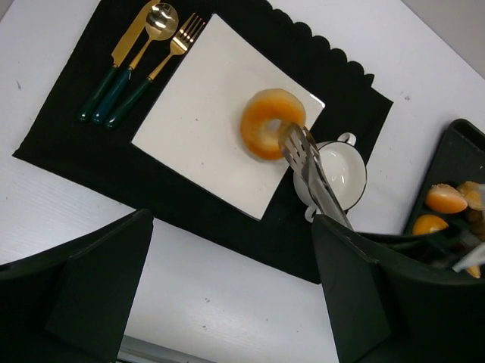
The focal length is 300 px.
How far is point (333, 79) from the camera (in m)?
0.483
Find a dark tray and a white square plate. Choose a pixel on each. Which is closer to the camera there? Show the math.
Dark tray: at (458, 159), depth ≈ 59.9 cm
White square plate: at (189, 131), depth ≈ 40.9 cm
Compare the depths: 40.9 < 59.9
Closer: white square plate
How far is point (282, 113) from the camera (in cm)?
37.2
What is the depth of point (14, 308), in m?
0.061
